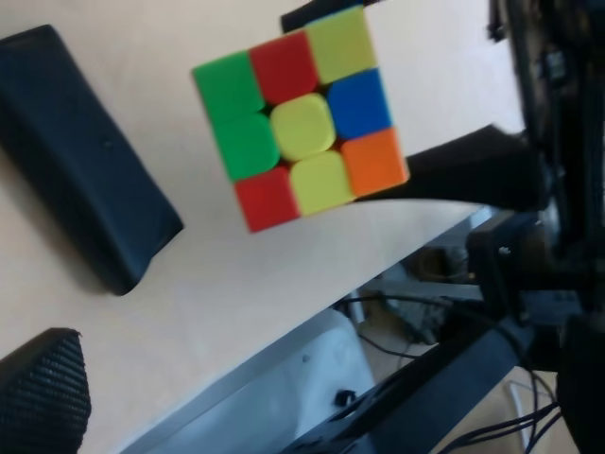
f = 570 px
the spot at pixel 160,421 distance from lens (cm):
43
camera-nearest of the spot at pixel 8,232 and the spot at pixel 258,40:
spot at pixel 8,232
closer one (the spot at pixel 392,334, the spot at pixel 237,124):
spot at pixel 237,124
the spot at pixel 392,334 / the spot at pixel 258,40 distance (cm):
114
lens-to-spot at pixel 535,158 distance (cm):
21
